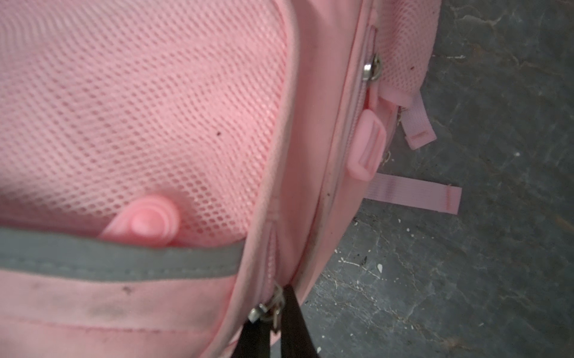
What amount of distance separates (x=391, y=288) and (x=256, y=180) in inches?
8.95

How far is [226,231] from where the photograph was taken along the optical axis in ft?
0.199

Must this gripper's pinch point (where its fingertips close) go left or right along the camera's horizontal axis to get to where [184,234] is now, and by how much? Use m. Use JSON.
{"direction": "left", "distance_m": 0.025}

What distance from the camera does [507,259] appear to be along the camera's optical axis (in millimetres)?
217

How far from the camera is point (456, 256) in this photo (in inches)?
8.40

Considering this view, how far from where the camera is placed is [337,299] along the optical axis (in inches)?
8.30

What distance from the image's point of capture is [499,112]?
20.1 cm

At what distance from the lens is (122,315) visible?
56 millimetres

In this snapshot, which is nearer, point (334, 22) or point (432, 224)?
point (334, 22)

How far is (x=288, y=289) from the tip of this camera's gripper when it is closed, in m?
0.013

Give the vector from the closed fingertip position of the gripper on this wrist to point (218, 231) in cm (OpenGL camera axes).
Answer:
(-1.6, 3.6, 3.4)

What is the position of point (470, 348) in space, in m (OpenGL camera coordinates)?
(0.219, -0.176, -0.225)

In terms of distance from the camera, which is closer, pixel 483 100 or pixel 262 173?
pixel 262 173

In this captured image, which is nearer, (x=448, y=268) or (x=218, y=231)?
(x=218, y=231)

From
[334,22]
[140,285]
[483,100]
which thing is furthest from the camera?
[483,100]

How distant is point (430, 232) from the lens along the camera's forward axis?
20.9cm

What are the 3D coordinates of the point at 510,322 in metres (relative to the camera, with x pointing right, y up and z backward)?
(0.263, -0.149, -0.224)

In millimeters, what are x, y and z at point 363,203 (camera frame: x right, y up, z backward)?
(89, -23, -202)

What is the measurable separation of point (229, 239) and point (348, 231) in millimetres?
171

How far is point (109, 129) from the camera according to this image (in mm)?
55

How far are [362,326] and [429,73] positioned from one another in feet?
0.824

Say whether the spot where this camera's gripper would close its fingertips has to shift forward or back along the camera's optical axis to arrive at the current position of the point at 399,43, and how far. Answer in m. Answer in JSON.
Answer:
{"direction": "forward", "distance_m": 0.025}

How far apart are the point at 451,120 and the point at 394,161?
0.067 meters

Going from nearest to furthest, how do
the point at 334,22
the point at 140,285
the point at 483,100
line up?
the point at 140,285 < the point at 334,22 < the point at 483,100

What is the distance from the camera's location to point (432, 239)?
21.0 centimetres

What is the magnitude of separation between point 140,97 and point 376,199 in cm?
20.6

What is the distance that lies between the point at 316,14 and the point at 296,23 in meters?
0.017
